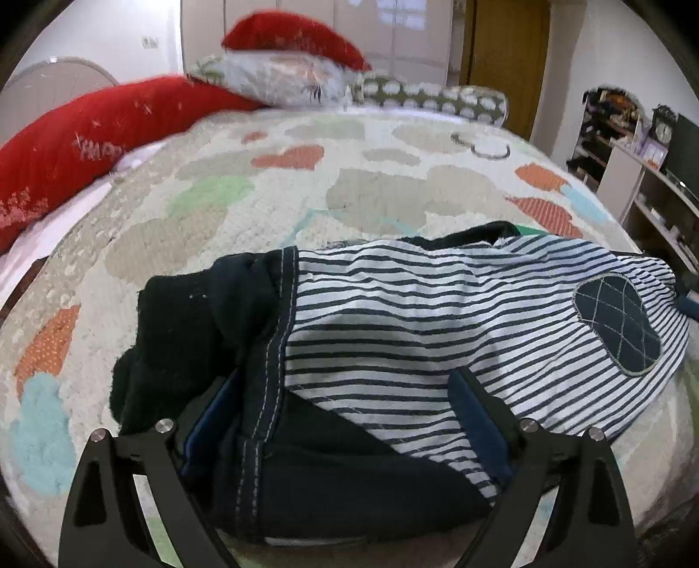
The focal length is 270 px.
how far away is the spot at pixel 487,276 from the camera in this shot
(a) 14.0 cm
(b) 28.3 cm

(a) 14.0 cm

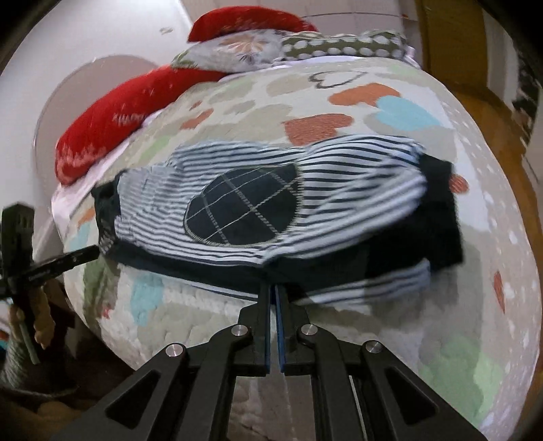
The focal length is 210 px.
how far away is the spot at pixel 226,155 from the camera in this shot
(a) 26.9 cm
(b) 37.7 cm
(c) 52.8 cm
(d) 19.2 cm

(d) 19.2 cm

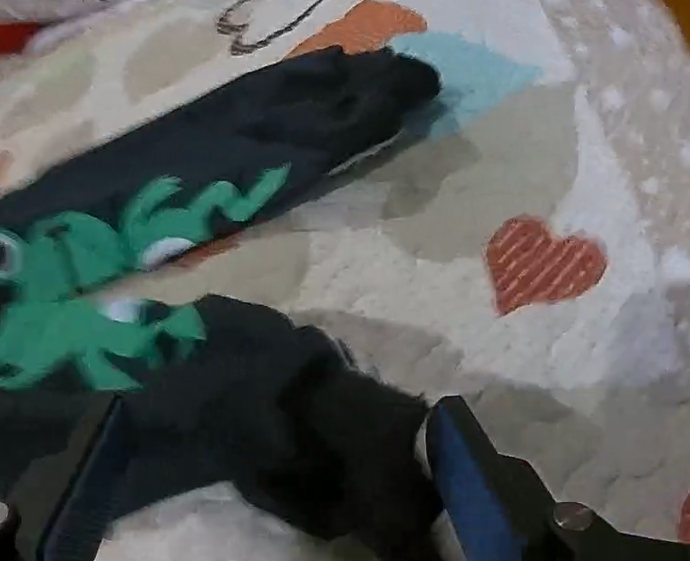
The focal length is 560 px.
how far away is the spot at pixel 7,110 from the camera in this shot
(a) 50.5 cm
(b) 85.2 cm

(a) 50.5 cm

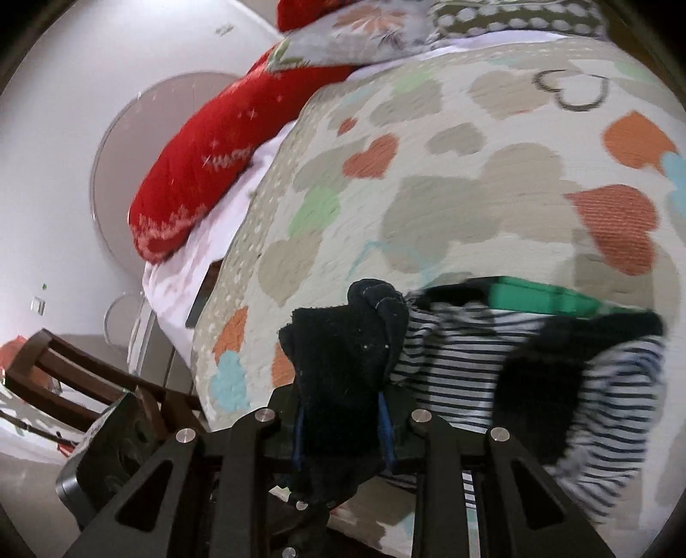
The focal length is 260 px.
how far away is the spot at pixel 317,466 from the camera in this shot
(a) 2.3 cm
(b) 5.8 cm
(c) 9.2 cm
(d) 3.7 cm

(c) 9.2 cm

